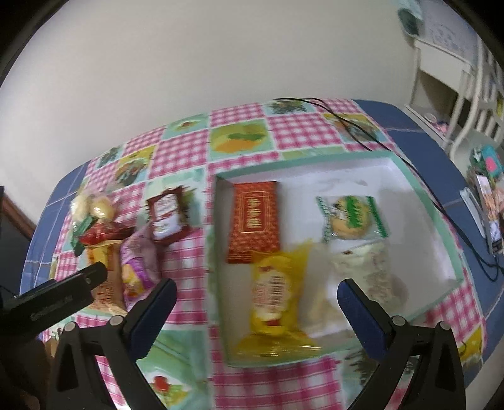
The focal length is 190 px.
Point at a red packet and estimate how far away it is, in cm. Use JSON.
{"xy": [255, 221], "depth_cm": 22.9}
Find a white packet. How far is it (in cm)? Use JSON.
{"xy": [372, 274], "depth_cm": 16.6}
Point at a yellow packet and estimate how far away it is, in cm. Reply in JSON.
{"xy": [277, 293], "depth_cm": 14.2}
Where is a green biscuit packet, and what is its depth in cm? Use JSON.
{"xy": [353, 218], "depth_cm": 20.0}
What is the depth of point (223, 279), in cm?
20.1
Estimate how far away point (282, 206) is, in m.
0.25
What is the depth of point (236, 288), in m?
0.20
